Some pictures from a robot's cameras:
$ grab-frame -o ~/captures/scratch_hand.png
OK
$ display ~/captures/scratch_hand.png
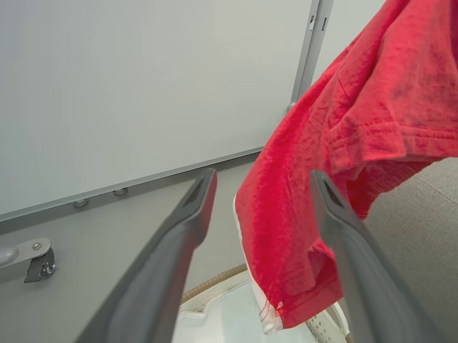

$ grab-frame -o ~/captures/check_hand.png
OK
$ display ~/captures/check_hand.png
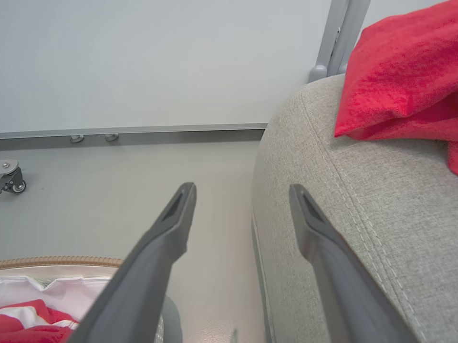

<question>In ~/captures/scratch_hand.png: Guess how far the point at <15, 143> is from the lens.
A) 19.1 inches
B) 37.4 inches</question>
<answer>A</answer>
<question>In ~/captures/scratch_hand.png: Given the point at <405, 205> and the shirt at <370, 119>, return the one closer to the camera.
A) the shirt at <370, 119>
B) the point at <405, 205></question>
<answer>A</answer>
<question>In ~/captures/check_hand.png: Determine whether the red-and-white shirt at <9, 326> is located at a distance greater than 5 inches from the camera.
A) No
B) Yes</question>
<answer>B</answer>
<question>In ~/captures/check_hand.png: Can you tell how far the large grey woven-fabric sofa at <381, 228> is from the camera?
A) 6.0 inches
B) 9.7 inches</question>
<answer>A</answer>
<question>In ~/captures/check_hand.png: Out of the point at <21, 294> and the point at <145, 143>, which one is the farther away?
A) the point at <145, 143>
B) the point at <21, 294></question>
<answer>A</answer>
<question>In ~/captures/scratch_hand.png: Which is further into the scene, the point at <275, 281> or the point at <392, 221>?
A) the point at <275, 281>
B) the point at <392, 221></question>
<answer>B</answer>
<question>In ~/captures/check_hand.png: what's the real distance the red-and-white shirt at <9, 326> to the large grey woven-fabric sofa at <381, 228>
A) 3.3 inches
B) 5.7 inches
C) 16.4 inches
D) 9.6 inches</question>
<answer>C</answer>
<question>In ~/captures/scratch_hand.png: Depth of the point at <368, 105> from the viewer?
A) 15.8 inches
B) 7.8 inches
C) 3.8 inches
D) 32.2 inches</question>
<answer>C</answer>
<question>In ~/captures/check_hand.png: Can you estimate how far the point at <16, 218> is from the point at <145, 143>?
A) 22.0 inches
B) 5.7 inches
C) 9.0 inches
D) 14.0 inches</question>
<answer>D</answer>
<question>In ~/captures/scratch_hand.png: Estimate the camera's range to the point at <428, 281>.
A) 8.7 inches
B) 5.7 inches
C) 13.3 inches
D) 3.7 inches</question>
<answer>C</answer>
